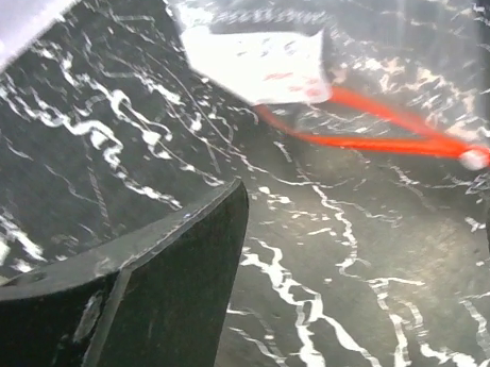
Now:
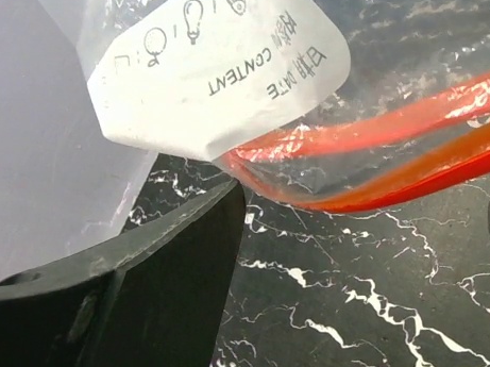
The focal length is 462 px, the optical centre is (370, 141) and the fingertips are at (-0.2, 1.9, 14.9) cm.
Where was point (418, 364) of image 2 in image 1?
[304, 350]
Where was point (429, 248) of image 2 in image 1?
[350, 236]
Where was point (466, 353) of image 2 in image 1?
[356, 353]
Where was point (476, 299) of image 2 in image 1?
[384, 301]
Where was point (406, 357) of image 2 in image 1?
[293, 340]
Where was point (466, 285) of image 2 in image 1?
[378, 285]
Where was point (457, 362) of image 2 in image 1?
[346, 358]
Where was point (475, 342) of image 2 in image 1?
[372, 343]
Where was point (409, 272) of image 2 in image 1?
[321, 254]
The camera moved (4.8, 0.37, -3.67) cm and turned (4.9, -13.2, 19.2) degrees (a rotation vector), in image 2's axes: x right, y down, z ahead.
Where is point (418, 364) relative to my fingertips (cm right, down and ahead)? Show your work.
In image 1: (304, 350)
Lens distortion: small
Without the rotation = (304, 350) rotated by (-4.9, 13.2, -19.2) degrees = (492, 394)
Parallax in x = 492 - 418 = 74 px
Pixels from centre = 492 - 370 = 122 px
Depth = (focal length * move right - pixels from centre * move ahead) / parallax = (462 * 4.8 - 122 * (-3.67)) / 74 = (2217.6 - (-447.74)) / 74 = 2665.34 / 74 = 36.0 cm
Right of the camera ≈ 3.8 cm
Down from the camera ≈ 17.6 cm
Offset = (right, down, depth) - fingertips = (3.8, 17.6, 36.0) - (-0.2, 1.9, 14.9) = (4.0, 15.7, 21.1) cm
Between the fingers? no
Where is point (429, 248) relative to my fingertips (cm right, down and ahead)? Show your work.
In image 1: (350, 236)
Lens distortion: small
Without the rotation = (350, 236) rotated by (-4.9, 13.2, -19.2) degrees = (497, 263)
Parallax in x = 497 - 429 = 68 px
Pixels from centre = 497 - 370 = 127 px
Depth = (focal length * move right - pixels from centre * move ahead) / parallax = (462 * 4.8 - 127 * (-3.67)) / 68 = (2217.6 - (-466.09)) / 68 = 2683.69 / 68 = 39.5 cm
Right of the camera = (x - centre x) * depth / focal length = (429 - 370) * 39.5 / 462 = 5.0 cm
Down from the camera = (y - centre y) * depth / focal length = (248 - 141) * 39.5 / 462 = 9.1 cm
Offset = (right, down, depth) - fingertips = (5.0, 9.1, 39.5) - (-0.2, 1.9, 14.9) = (5.2, 7.2, 24.6) cm
Between the fingers? no
